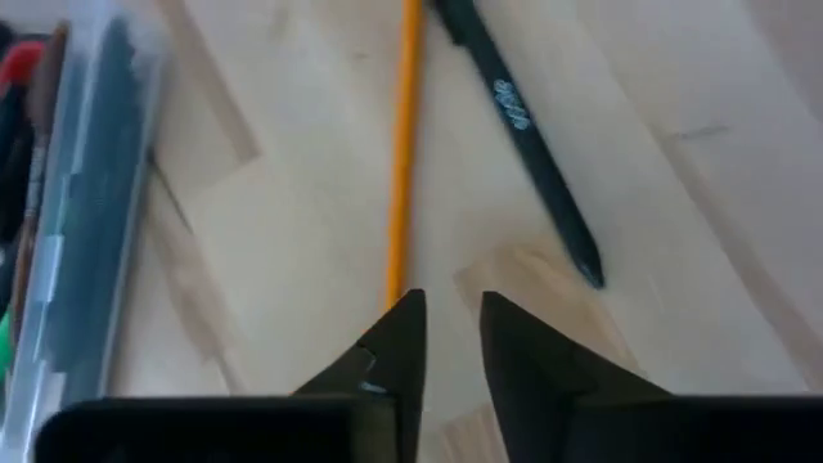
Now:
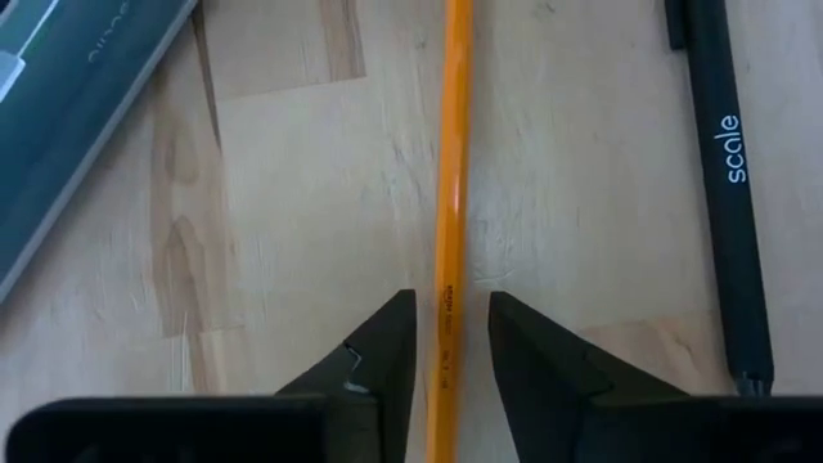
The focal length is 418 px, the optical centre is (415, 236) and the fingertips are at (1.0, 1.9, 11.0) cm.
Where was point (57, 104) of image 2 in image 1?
[90, 247]
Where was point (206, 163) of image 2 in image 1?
[188, 247]
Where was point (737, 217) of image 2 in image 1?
[534, 154]
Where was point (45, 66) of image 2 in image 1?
[76, 229]
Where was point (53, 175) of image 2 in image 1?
[105, 287]
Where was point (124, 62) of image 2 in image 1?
[118, 203]
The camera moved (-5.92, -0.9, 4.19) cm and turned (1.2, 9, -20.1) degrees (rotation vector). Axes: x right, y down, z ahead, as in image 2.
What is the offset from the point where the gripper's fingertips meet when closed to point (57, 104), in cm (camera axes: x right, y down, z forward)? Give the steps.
In image 1: (90, 247)
Lens distortion: small
Without the rotation = (90, 247) rotated by (-1.2, -9, 20.1) degrees = (-11, 116)
Disparity in x = -11 − 57 = -68 px
Pixels from centre = -11 − 415 = -426 px
Depth = (focal length × move right − pixels from centre × move ahead) / disparity = (418 × (-5.92) − (-426) × 4.19) / (-68) = (-2474.56 − (-1784.94)) / (-68) = -689.62 / (-68) = 10.1 cm
Right of the camera ≈ -8.8 cm
Down from the camera ≈ -3.2 cm
From the fingertips = (right, down, depth) − fingertips = (-8.8, -3.2, 10.1) − (1.0, 1.9, 11.0) = (-9.8, -5.1, -0.9) cm
Would closing now pinch that exact spot? no
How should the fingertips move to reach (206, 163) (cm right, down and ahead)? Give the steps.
In image 1: (188, 247)
Lens distortion: small
Without the rotation = (188, 247) rotated by (-1.2, -9, 20.1) degrees = (106, 158)
Disparity in x = 106 − 206 = -100 px
Pixels from centre = 106 − 415 = -309 px
Depth = (focal length × move right − pixels from centre × move ahead) / disparity = (418 × (-5.92) − (-309) × 4.19) / (-100) = (-2474.56 − (-1294.71)) / (-100) = -1179.85 / (-100) = 11.8 cm
Right of the camera = (x − centre x) × depth / focal length = (206 − 415) × 11.8 / 418 = -5.9 cm
Down from the camera = (y − centre y) × depth / focal length = (163 − 236) × 11.8 / 418 = -2.1 cm
From the fingertips = (right, down, depth) − fingertips = (-5.9, -2.1, 11.8) − (1.0, 1.9, 11.0) = (-6.9, -4.0, 0.8) cm
Would closing now pinch that exact spot? no
